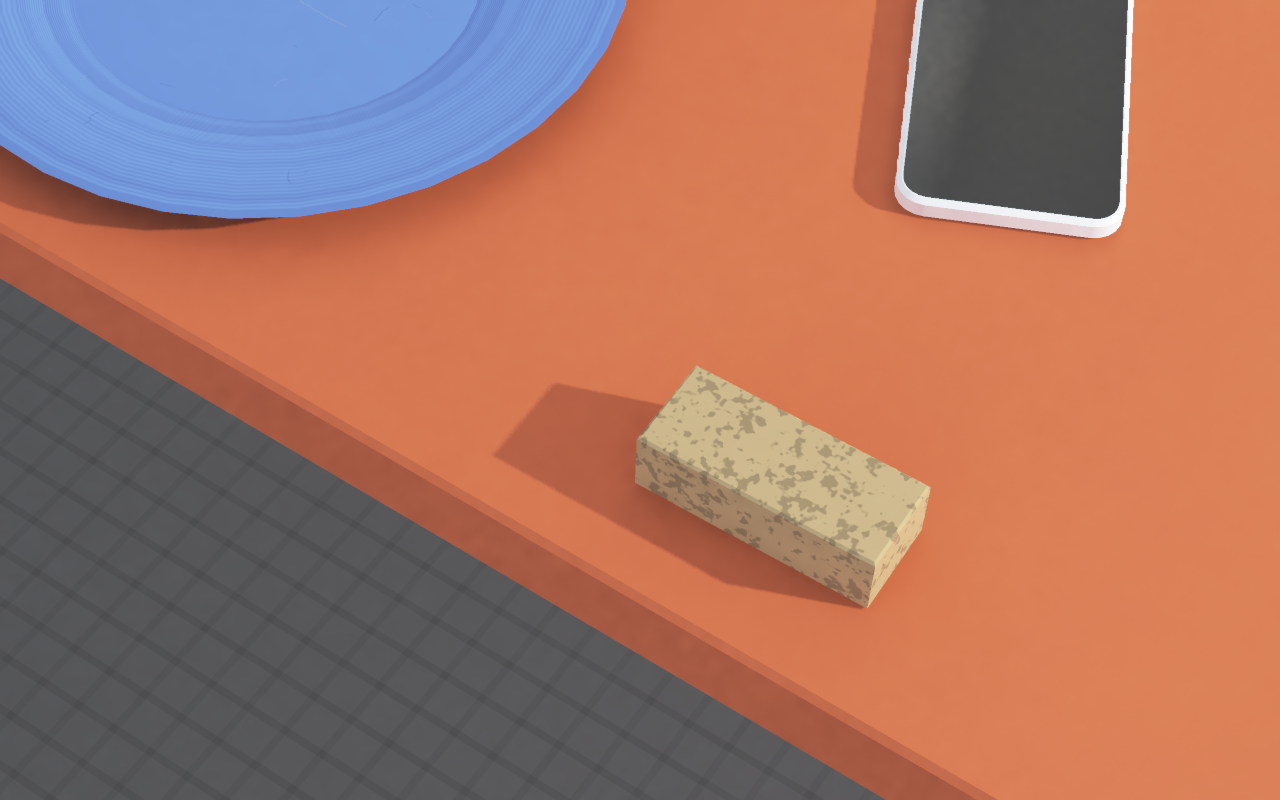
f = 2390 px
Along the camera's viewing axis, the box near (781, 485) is 0.643 m out.
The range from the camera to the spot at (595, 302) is 0.708 m.
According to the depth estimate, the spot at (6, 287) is 1.885 m from the camera.
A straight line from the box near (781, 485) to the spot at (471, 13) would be 0.218 m long.
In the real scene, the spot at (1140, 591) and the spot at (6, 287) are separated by 1.394 m, point to point.
